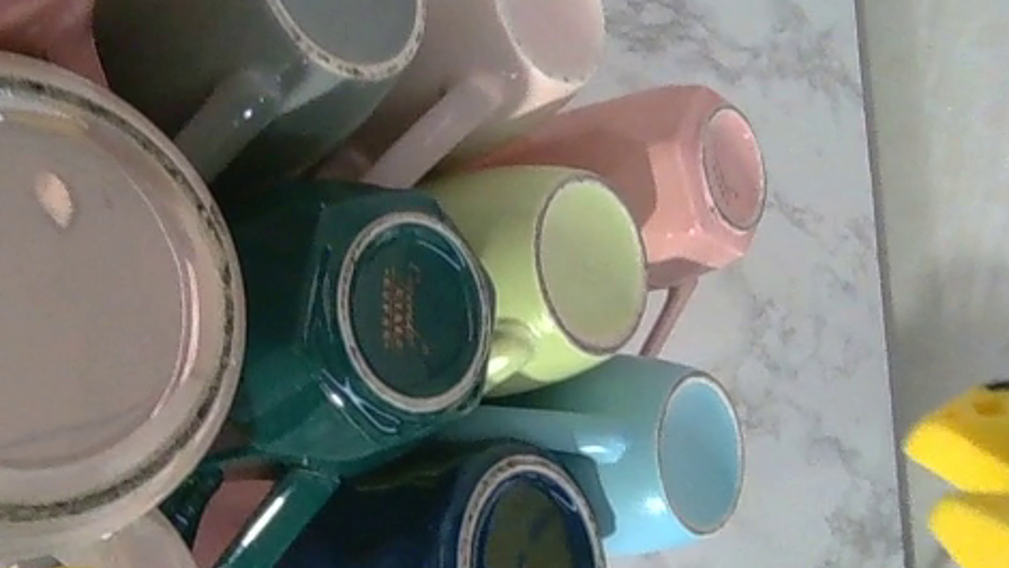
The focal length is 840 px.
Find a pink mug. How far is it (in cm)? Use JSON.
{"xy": [673, 146], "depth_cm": 28.7}
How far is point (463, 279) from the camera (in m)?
0.206
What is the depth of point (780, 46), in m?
0.605
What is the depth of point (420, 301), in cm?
19.8
